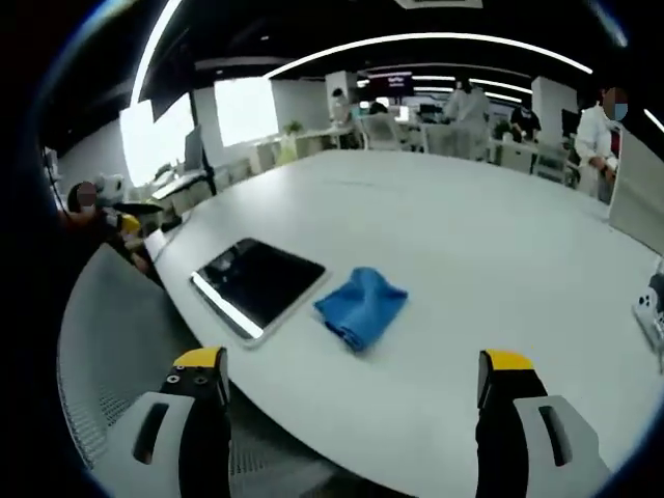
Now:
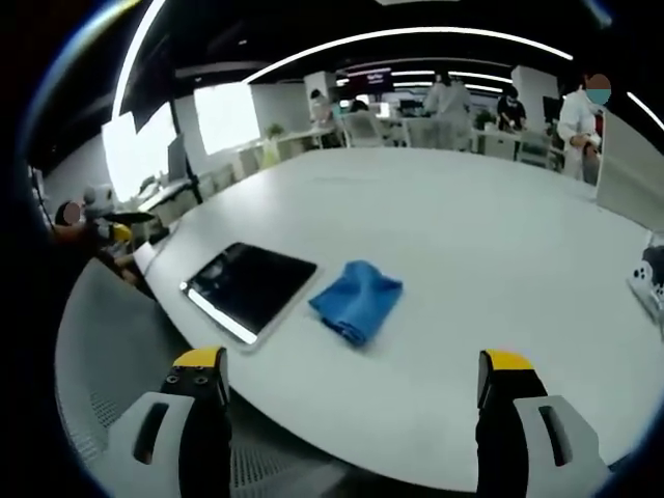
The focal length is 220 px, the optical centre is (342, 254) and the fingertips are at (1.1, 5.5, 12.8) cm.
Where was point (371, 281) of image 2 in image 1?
[376, 289]
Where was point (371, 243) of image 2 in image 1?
[380, 249]
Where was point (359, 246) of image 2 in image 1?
[368, 251]
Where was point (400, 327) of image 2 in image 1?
[402, 336]
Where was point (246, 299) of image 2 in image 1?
[253, 294]
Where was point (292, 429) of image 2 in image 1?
[291, 430]
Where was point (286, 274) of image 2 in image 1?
[295, 272]
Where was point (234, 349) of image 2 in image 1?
[238, 344]
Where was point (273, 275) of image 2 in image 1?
[282, 271]
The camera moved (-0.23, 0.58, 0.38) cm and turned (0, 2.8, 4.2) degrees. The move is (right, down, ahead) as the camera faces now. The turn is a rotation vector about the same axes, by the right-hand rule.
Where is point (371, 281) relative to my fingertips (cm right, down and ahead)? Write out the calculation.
Same point in image 1: (376, 289)
Lens distortion: small
With the camera's turn undone = (376, 289) rotated by (0, -2.8, -4.2) degrees = (368, 287)
Shift in y = 287 − 281 = 6 px, too small to triangulate
Depth by eye ≈ 25.7 cm
Right of the camera = (x − centre x) × depth / focal length = (371 − 342) × 25.7 / 220 = 3.4 cm
Down from the camera = (y − centre y) × depth / focal length = (281 − 254) × 25.7 / 220 = 3.2 cm
From the fingertips = (right, down, depth) − fingertips = (3.4, 3.2, 25.7) − (1.1, 5.5, 12.8) = (2.3, -2.3, 12.9) cm
Between the fingers? no
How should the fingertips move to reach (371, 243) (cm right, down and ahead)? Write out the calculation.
Same point in image 1: (380, 249)
Lens distortion: small
With the camera's turn undone = (380, 249) rotated by (0, -2.8, -4.2) degrees = (369, 247)
Shift in y = 247 − 243 = 4 px, too small to triangulate
Depth by eye ≈ 35.3 cm
Right of the camera ≈ 4.8 cm
Down from the camera ≈ -1.8 cm
From the fingertips = (right, down, depth) − fingertips = (4.8, -1.8, 35.3) − (1.1, 5.5, 12.8) = (3.7, -7.3, 22.5) cm
Between the fingers? no
